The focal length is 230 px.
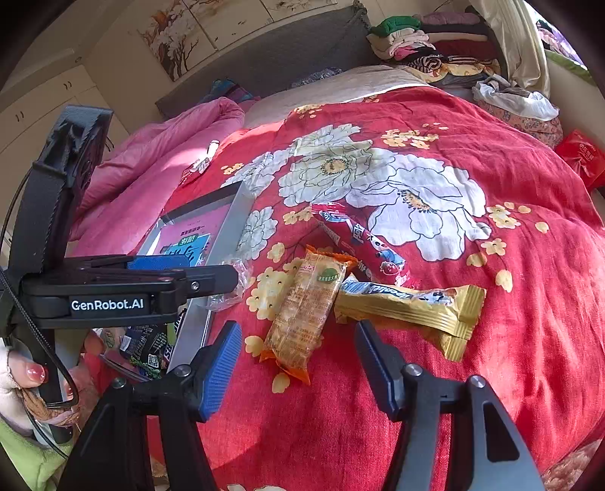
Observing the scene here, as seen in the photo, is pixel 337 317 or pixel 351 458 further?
pixel 337 317

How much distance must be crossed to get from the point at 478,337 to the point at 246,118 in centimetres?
133.9

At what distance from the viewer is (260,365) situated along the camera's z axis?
173 millimetres

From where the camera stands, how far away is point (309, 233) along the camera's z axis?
23.0 centimetres

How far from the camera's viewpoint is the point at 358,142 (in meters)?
0.314

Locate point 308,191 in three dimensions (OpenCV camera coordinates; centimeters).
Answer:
(1.1, -9.4, 28.8)

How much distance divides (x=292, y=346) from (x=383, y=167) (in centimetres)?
20.7

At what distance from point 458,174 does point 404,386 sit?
222mm

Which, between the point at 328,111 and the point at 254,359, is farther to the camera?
the point at 328,111

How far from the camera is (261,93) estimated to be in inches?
62.30

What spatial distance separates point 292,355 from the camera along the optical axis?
5.97 inches

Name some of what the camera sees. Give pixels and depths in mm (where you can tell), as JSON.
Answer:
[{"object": "orange pack", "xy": [306, 309], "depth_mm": 166}, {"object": "red bag", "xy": [580, 159]}, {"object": "yellow bar", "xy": [411, 306], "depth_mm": 108}, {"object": "tray", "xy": [226, 230], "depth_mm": 277}, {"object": "clear bag", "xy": [242, 289]}, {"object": "pink quilt", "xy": [151, 150], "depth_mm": 664}]

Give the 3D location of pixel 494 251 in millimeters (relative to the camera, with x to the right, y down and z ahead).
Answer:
(148, -10, 130)

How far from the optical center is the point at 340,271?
0.167 m

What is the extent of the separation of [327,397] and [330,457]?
0.043m

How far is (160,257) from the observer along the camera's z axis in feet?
0.595

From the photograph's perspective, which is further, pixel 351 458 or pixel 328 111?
pixel 328 111

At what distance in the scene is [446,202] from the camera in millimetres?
184
